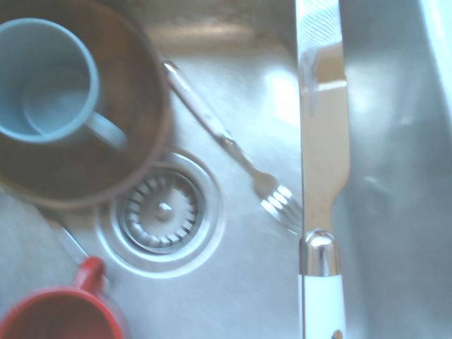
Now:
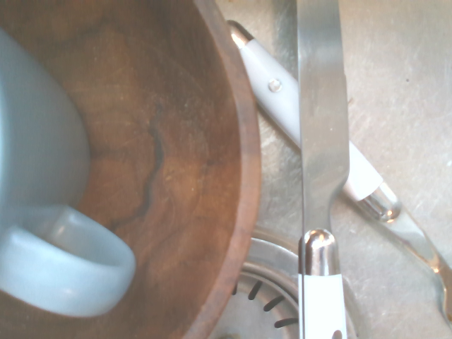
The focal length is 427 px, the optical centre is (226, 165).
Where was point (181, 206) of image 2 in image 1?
[144, 132]
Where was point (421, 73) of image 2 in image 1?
[249, 88]
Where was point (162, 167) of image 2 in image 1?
[137, 117]
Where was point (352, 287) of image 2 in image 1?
[215, 174]
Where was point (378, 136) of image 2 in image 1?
[229, 112]
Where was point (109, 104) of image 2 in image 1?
[117, 90]
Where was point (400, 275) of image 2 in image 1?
[234, 170]
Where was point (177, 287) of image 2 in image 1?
[140, 159]
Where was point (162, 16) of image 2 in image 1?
[141, 56]
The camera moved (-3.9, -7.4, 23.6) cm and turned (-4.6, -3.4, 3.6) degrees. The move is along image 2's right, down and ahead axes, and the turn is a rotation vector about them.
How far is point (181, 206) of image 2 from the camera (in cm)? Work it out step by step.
Same point in image 1: (144, 132)
Lens distortion: small
Without the rotation = (144, 132) rotated by (4.6, 3.4, -3.6) degrees = (166, 102)
Disparity in y = 102 − 206 = -104 px
Pixels from centre = 102 − 165 = -63 px
Depth = (focal length × move down − pixels from centre × move ahead) / disparity = (427 × (-7.4) − (-63) × 23.6) / (-104) = (-3159.8 − (-1486.8)) / (-104) = -1673 / (-104) = 16.1 cm
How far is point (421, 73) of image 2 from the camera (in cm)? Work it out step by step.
Same point in image 1: (249, 88)
Lens distortion: small
Without the rotation = (249, 88) rotated by (4.6, 3.4, -3.6) degrees = (269, 49)
Disparity in x = 269 − 421 = -152 px
Pixels from centre = 269 − 226 = 43 px
Depth = (focal length × move right − pixels from centre × move ahead) / disparity = (427 × (-3.9) − 43 × 23.6) / (-152) = (-1665.3 − 1014.8) / (-152) = -2680.1 / (-152) = 17.6 cm
